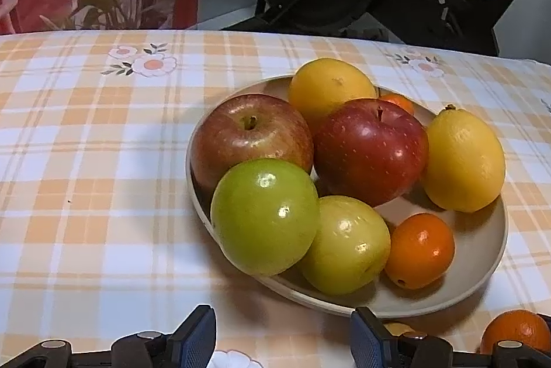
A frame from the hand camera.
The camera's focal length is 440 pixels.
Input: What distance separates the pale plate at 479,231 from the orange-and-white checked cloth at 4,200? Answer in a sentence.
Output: The actual distance between the pale plate at 479,231 and the orange-and-white checked cloth at 4,200 is close to 11.6 in.
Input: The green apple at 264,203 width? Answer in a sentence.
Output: The green apple at 264,203 is approximately 1.7 in in width.
